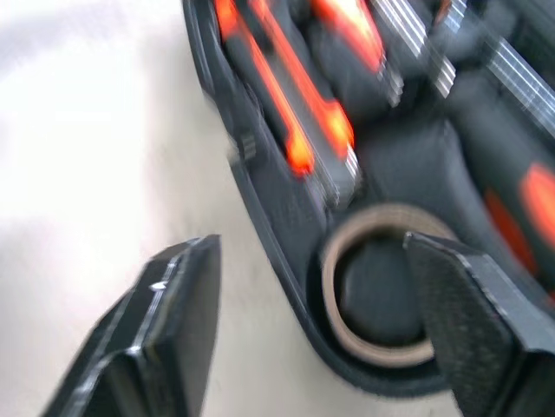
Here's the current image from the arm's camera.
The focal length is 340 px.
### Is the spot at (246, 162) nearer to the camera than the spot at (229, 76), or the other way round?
spot at (246, 162)

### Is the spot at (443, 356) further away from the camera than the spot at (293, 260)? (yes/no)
No

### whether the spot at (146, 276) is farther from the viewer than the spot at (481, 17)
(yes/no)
No

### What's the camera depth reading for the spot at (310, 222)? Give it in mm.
150

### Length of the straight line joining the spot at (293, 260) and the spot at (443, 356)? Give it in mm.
72

